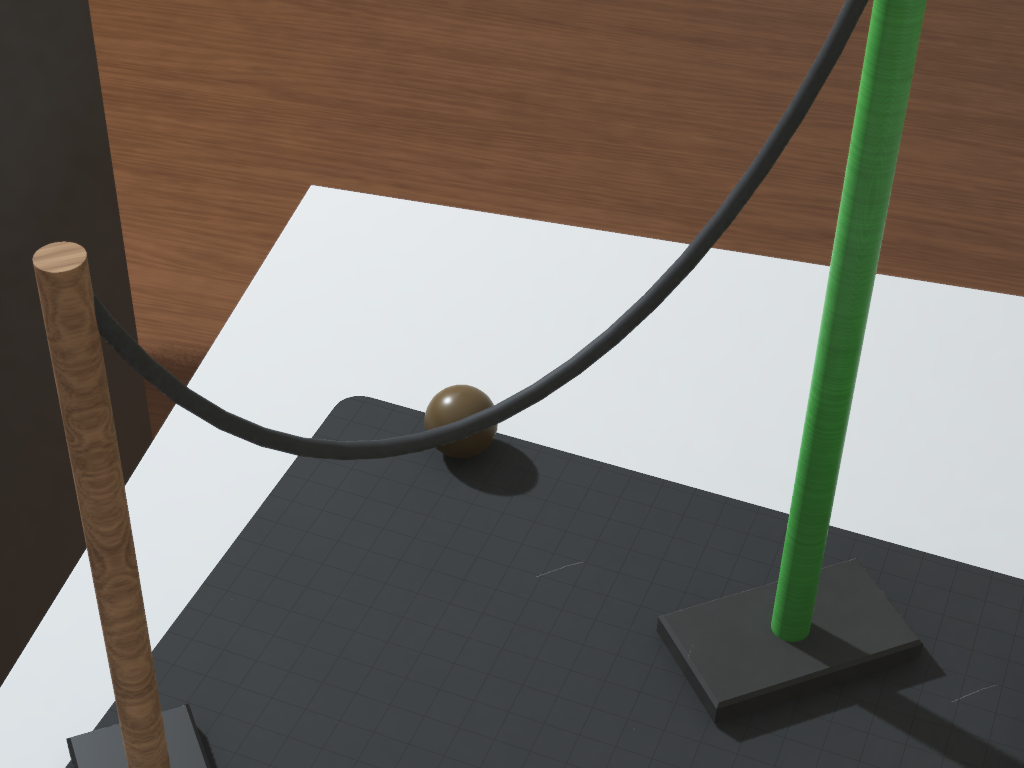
Is it point column 222, row 414 or the ball at column 456, row 409 that's closer to the camera?
Answer: Point column 222, row 414 sits closer.
Say which is more distant from the camera: point column 58, row 153 or point column 336, row 586.
Answer: That would be point column 58, row 153.
How far is point column 250, row 591 from the ball at column 456, row 409?
Answer: Around 15.7 centimeters, point to point.
Which of point column 836, row 567 and point column 842, row 243 is at the greater distance from the camera?
Answer: I think point column 836, row 567.
Could you figure out which of point column 295, row 444 and point column 250, row 591 is farther away?
Answer: Point column 250, row 591.
